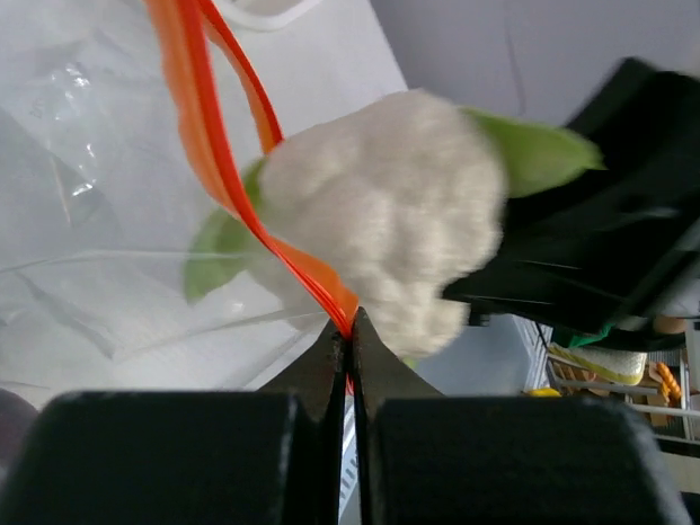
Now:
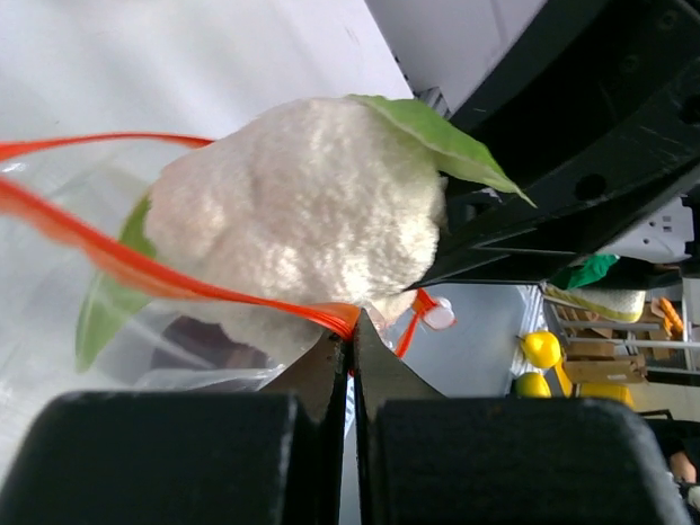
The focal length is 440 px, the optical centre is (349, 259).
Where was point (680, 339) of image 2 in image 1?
[678, 406]
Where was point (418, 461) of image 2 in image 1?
on the gripper
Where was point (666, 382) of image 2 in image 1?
[664, 450]
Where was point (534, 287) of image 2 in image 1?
[539, 343]
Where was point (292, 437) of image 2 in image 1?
on the gripper
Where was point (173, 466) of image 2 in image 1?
on the gripper
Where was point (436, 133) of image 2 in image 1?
moved
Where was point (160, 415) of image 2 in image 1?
on the gripper
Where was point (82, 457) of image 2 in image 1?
on the gripper
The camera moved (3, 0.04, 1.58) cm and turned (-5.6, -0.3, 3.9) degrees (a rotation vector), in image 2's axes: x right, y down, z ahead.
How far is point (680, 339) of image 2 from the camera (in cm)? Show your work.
In image 1: (678, 406)
Lens distortion: too large to triangulate
Depth by eye ≈ 391.8 cm
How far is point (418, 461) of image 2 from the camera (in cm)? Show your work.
In image 1: it moves with the camera, so can't triangulate
Depth by eye ≈ 3.1 cm
